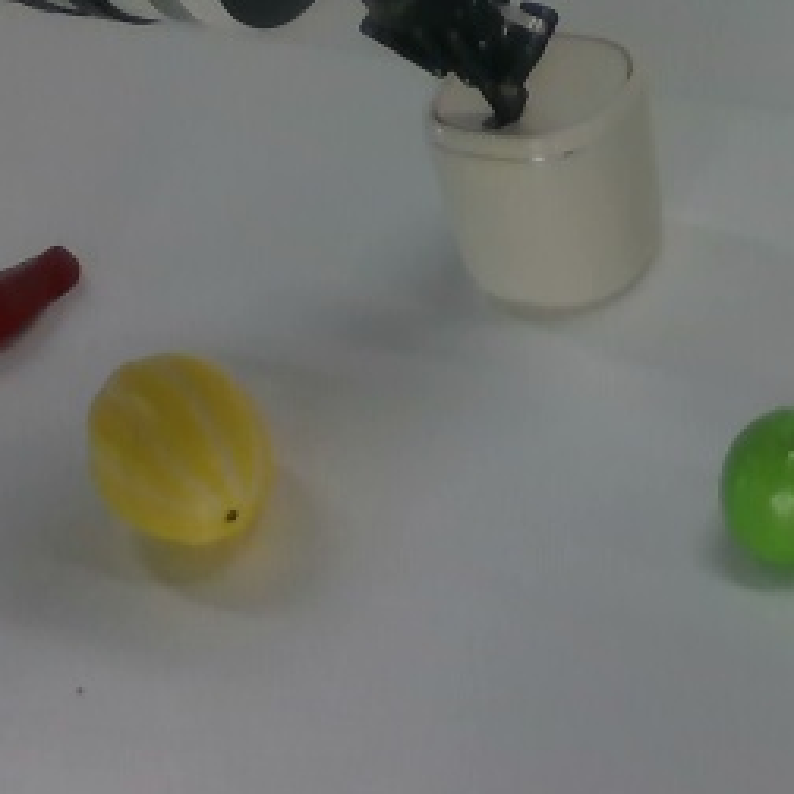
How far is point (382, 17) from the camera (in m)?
1.052
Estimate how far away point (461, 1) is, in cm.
104.9
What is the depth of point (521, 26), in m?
1.076
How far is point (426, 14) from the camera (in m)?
1.043
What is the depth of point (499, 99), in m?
1.149
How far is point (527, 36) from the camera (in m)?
1.075
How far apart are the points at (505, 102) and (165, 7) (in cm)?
28.9
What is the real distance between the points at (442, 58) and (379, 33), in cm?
4.3
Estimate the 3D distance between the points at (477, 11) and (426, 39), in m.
0.047
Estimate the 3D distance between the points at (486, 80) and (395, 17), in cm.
9.8
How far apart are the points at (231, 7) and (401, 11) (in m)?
0.168
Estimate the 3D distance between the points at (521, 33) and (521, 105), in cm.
8.3
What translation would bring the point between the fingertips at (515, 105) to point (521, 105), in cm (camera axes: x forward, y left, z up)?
-1.9, -0.5, -0.1
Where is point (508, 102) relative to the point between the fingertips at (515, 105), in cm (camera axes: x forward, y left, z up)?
-2.0, 0.2, 0.1
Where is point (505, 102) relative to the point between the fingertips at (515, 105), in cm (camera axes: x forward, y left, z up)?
-2.4, 0.4, 0.1
